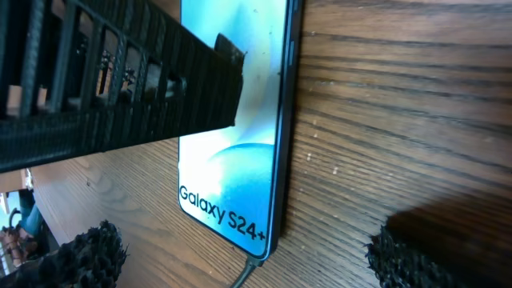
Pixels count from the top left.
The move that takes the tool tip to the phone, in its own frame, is 10 mm left, 11 mm up and 43 mm forward.
